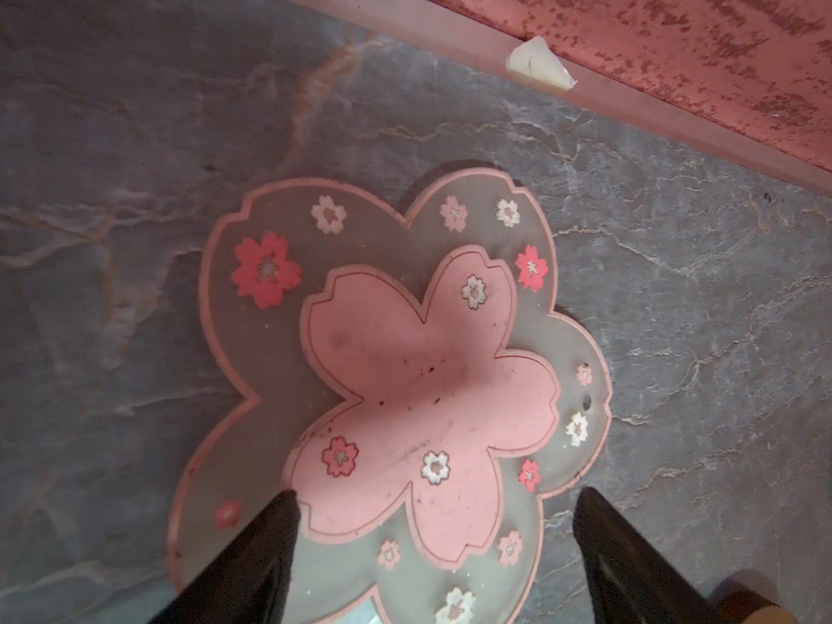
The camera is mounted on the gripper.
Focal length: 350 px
Compared with the fingertips, the flower coaster at pixel (421, 386) sits off to the side by 0.5cm to the left.
In the eye-in-hand camera, the up/down gap between the gripper's aim and the flower coaster at pixel (421, 386) is 1.3cm up.
The flower coaster at pixel (421, 386) sits 11.8cm from the camera.
